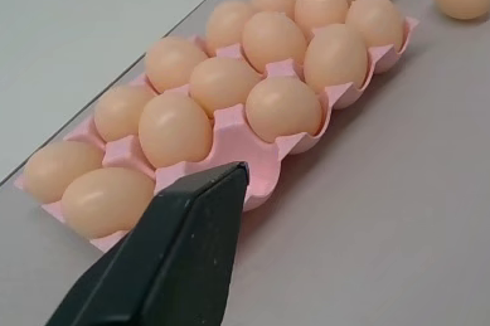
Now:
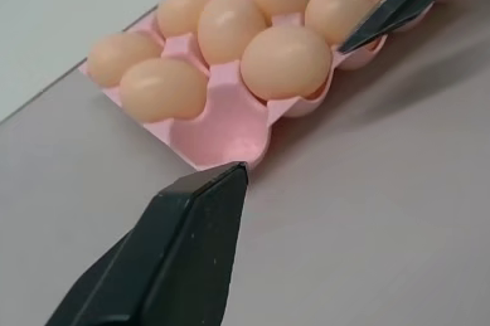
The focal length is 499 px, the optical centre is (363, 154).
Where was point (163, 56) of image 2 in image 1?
[104, 163]
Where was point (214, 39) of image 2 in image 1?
[157, 140]
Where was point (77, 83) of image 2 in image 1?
[13, 198]
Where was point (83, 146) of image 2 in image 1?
[26, 269]
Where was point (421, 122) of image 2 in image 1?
[377, 203]
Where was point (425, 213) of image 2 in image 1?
[393, 301]
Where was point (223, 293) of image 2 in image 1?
on the gripper
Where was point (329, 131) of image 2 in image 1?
[286, 223]
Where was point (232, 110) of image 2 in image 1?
hidden
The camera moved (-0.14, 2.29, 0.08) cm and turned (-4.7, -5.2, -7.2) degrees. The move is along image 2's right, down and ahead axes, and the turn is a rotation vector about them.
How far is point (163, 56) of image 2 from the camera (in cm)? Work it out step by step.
In image 1: (104, 163)
Lens distortion: small
With the camera's turn undone = (104, 163) rotated by (4.7, 5.2, 7.2) degrees = (161, 94)
Disparity in y = 94 - 56 = 38 px
Pixels from centre = 94 - 154 = -60 px
Depth = (focal length × move down - pixels from centre × move ahead) / disparity = (499 × 2.29 - (-60) × 0.08) / 38 = (1142.71 - (-4.8)) / 38 = 1147.51 / 38 = 30.2 cm
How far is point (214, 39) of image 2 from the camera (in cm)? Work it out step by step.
In image 1: (157, 140)
Lens distortion: small
With the camera's turn undone = (157, 140) rotated by (4.7, 5.2, 7.2) degrees = (213, 78)
Disparity in y = 78 - 39 = 39 px
Pixels from centre = 78 - 154 = -76 px
Depth = (focal length × move down - pixels from centre × move ahead) / disparity = (499 × 2.29 - (-76) × 0.08) / 39 = (1142.71 - (-6.08)) / 39 = 1148.79 / 39 = 29.5 cm
